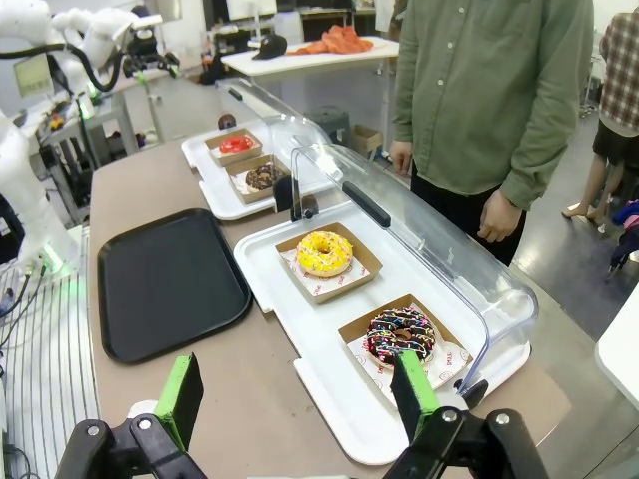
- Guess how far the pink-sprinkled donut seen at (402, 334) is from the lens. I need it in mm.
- 460 mm
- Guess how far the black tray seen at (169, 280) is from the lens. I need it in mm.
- 617 mm
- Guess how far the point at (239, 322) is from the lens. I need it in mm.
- 542 mm
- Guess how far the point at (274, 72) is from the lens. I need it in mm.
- 1576 mm
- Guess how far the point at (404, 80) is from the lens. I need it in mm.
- 788 mm
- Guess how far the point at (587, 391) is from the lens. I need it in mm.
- 1042 mm
